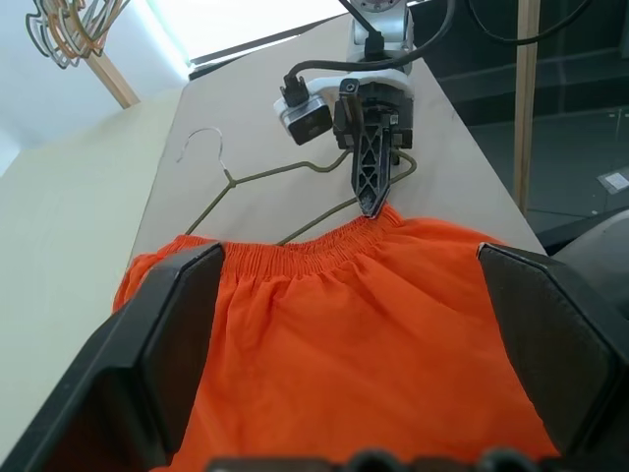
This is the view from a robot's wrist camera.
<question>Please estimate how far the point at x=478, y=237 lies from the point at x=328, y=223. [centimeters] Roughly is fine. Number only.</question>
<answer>13</answer>
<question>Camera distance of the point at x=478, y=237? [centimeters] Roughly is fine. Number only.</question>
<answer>28</answer>
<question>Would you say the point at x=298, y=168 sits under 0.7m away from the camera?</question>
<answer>yes</answer>
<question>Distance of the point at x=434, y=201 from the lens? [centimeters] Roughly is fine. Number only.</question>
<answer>33</answer>
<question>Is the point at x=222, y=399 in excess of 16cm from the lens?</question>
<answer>yes</answer>
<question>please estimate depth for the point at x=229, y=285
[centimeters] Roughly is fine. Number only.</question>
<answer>33</answer>
